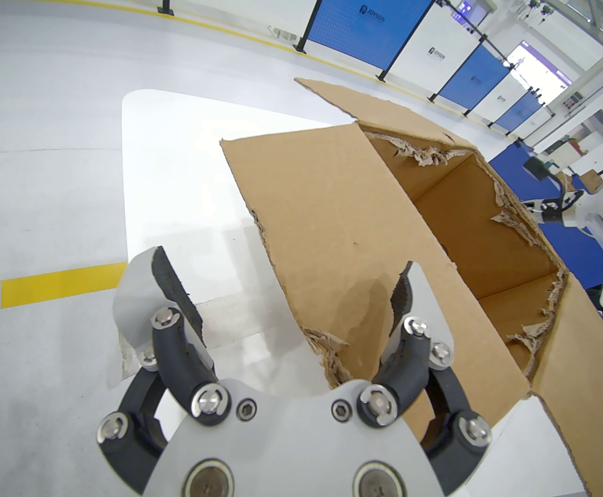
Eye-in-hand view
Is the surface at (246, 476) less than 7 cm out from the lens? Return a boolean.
true
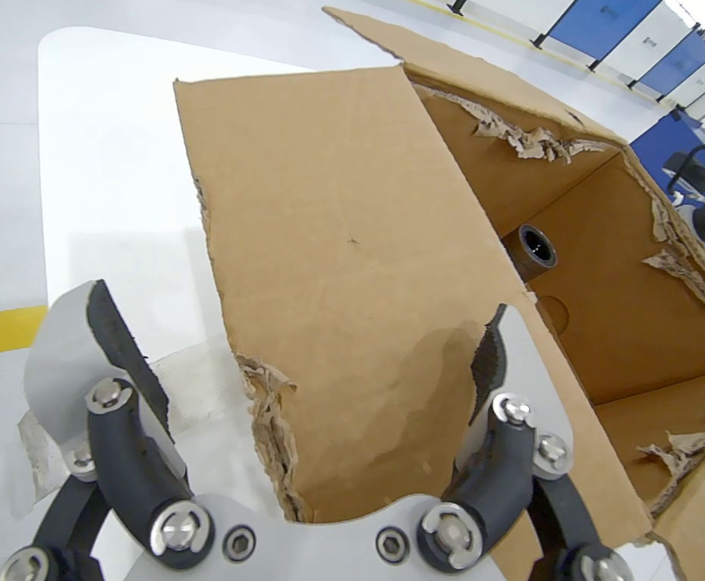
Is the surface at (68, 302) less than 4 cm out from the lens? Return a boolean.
false
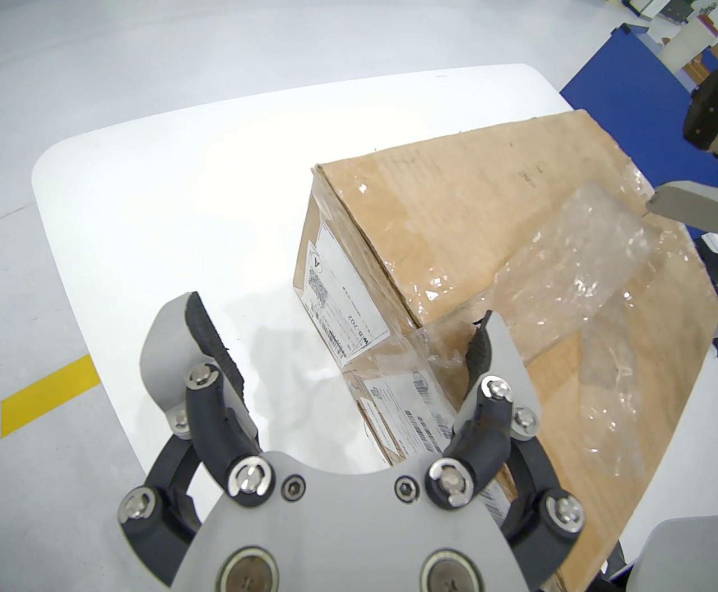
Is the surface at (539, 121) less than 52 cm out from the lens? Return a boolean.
true
